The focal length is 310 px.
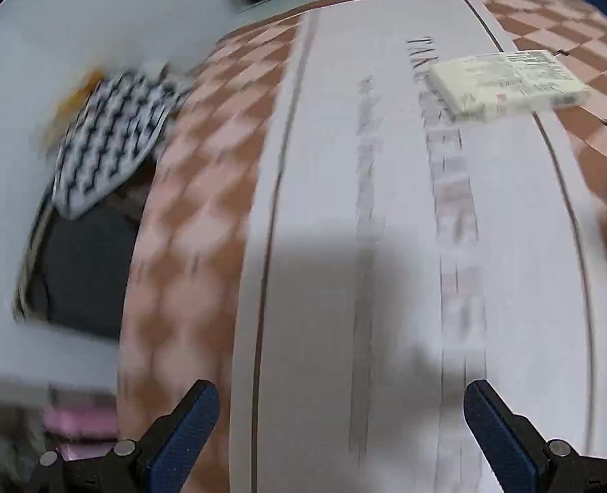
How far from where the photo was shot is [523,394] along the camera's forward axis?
14.2 cm

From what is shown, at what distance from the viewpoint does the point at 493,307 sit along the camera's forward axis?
0.568 ft

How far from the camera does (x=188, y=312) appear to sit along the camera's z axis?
0.270 m

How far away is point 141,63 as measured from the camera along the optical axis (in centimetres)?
82.6

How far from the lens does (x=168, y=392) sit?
24.5cm

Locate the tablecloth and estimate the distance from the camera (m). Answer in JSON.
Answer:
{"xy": [195, 232], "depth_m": 0.307}

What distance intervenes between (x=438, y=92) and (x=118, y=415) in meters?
0.473

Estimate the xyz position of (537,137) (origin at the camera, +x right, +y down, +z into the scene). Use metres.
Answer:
(0.202, -0.107, 0.210)

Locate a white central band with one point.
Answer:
(388, 264)

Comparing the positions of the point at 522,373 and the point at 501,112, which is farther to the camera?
the point at 501,112

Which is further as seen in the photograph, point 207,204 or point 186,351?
point 207,204

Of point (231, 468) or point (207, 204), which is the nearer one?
point (231, 468)

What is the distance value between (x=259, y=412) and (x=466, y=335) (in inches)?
6.18

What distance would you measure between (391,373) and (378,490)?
3.23 inches

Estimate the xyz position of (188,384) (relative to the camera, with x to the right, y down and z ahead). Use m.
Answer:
(-0.103, 0.116, 0.241)

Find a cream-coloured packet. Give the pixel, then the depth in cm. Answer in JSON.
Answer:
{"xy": [507, 84], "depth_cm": 23.4}

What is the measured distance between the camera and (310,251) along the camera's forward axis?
9.65 inches

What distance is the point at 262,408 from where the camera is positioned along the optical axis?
20.8 cm

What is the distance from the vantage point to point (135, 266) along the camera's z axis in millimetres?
330

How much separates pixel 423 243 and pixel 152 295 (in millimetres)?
263

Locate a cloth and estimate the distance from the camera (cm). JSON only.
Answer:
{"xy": [109, 142], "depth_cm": 77.1}
